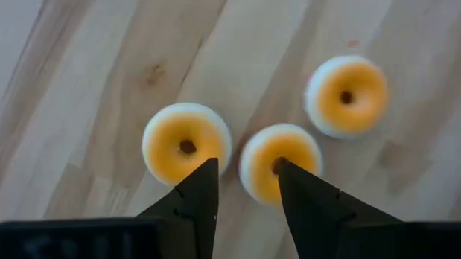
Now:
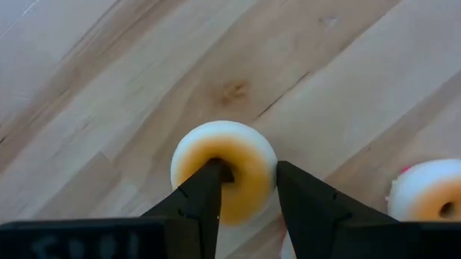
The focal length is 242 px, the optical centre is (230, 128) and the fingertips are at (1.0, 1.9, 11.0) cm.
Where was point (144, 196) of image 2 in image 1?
[119, 184]
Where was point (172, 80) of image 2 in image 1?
[102, 81]
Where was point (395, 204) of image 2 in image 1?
[307, 107]
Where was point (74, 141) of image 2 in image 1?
[42, 161]
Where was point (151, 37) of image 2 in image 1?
[72, 52]
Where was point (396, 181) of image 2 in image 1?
[305, 92]
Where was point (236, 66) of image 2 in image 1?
[148, 52]
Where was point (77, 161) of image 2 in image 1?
[53, 177]
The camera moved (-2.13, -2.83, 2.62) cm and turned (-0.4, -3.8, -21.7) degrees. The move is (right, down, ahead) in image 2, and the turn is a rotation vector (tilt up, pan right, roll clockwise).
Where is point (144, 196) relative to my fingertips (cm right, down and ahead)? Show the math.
Same point in image 1: (119, 184)
Lens distortion: small
Corrected for the turn = (119, 184) rotated by (0.4, 3.8, 21.7) degrees = (126, 140)
Parallax in y = 140 - 196 = -56 px
Pixels from centre = 140 - 128 = 12 px
Depth = (focal length * move down - pixels from centre * move ahead) / parallax = (242 * (-2.83) - 12 * 2.62) / (-56) = (-684.86 - 31.44) / (-56) = -716.3 / (-56) = 12.8 cm
Right of the camera = (x - centre x) * depth / focal length = (144 - 230) * 12.8 / 242 = -4.5 cm
Down from the camera = (y - centre y) * depth / focal length = (196 - 128) * 12.8 / 242 = 3.6 cm
From the fingertips = (right, down, depth) - fingertips = (-4.5, 3.6, 12.8) - (1.0, 1.9, 11.0) = (-5.5, 1.7, 1.8) cm
Between the fingers? no
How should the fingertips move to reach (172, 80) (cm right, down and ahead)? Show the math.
Same point in image 1: (102, 81)
Lens distortion: small
Corrected for the turn = (102, 81) rotated by (0.4, 3.8, 21.7) degrees = (147, 41)
Parallax in y = 41 - 80 = -39 px
Pixels from centre = 41 - 128 = -87 px
Depth = (focal length * move down - pixels from centre * move ahead) / parallax = (242 * (-2.83) - (-87) * 2.62) / (-39) = (-684.86 - (-227.94)) / (-39) = -456.92 / (-39) = 11.7 cm
Right of the camera = (x - centre x) * depth / focal length = (172 - 230) * 11.7 / 242 = -2.8 cm
Down from the camera = (y - centre y) * depth / focal length = (80 - 128) * 11.7 / 242 = -2.3 cm
From the fingertips = (right, down, depth) - fingertips = (-2.8, -2.3, 11.7) - (1.0, 1.9, 11.0) = (-3.8, -4.2, 0.7) cm
Between the fingers? no
